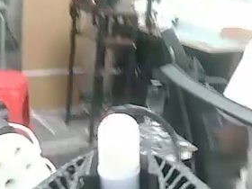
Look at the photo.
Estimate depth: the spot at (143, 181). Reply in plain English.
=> The distance from the camera to the spot at (143, 181) is 0.12 m.
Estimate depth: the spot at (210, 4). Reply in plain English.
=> The distance from the camera to the spot at (210, 4) is 2.12 m.
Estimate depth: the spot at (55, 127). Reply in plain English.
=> The distance from the camera to the spot at (55, 127) is 2.17 m.
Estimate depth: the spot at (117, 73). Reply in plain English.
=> The distance from the camera to the spot at (117, 73) is 1.98 m.
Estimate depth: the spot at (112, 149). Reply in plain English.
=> The distance from the camera to the spot at (112, 149) is 0.12 m.
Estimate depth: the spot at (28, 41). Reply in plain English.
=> The distance from the camera to the spot at (28, 41) is 2.18 m.
